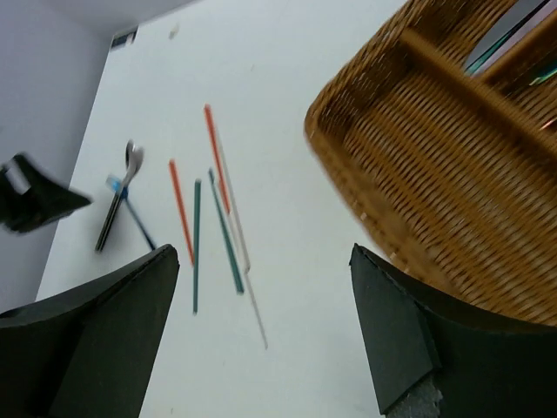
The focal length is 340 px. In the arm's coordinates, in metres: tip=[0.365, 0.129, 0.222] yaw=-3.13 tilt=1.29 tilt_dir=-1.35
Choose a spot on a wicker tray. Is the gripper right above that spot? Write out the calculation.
Wicker tray: at (438, 154)
Going straight down, the gripper lands at: (401, 294)
Offset right in the image ≈ 0.050 m
Offset up in the image ≈ 0.121 m
Image right, in the arm's axes = (cos(yaw), sin(yaw)) = (cos(-3.13), sin(-3.13)) = (-1.000, -0.012)
Image up, in the arm's axes = (-sin(yaw), cos(yaw)) = (0.012, -1.000)
Move = offset right * image right + offset up * image up = 0.050 * (-1.000, -0.012) + 0.121 * (0.012, -1.000) = (-0.049, -0.122) m
New position = tip + move = (0.365, 0.129) + (-0.049, -0.122) = (0.316, 0.007) m
Distance to move = sqrt((-0.049)^2 + (-0.122)^2) = 0.131 m
Lined up (within 0.02 m)? 0.131 >= 0.02, so no
